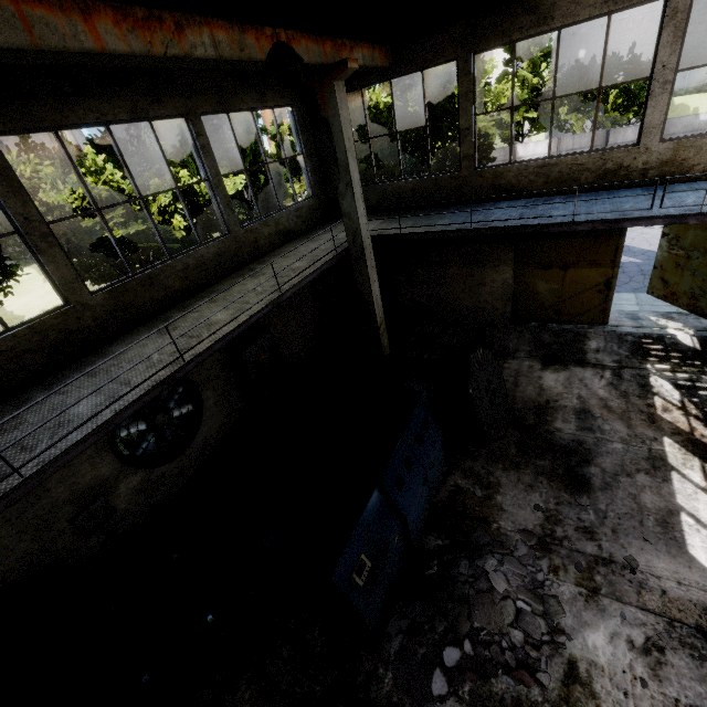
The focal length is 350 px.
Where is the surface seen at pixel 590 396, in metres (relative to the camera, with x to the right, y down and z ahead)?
(5.86, 1.05, 8.74)

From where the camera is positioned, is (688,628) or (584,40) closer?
(688,628)

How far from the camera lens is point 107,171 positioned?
1166 centimetres

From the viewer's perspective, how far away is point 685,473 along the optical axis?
6.67 metres

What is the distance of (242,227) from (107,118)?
3.52 metres

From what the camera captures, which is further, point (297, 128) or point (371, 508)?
point (297, 128)

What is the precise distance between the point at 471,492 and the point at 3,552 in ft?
27.2

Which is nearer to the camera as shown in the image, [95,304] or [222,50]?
[222,50]

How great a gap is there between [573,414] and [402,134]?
12.0 metres

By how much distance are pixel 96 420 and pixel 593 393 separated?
33.6 ft

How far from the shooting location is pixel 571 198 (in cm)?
906

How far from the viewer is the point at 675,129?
74.0 ft

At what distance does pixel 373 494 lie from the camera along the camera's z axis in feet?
18.4

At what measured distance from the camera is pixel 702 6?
63750 millimetres

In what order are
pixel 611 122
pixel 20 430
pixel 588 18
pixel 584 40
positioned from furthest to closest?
pixel 584 40 → pixel 611 122 → pixel 588 18 → pixel 20 430

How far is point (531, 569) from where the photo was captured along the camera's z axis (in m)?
5.83

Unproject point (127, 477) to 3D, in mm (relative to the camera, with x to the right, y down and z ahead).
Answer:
(-4773, 2626, 7469)

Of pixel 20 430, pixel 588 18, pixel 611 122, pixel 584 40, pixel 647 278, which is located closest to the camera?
pixel 20 430

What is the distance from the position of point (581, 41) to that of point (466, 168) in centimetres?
5207

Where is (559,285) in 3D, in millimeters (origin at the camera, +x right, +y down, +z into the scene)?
(6429, -2120, 11031)

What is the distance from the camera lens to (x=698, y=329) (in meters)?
9.98

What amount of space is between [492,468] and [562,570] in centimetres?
215

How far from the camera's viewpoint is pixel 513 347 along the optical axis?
1104 cm
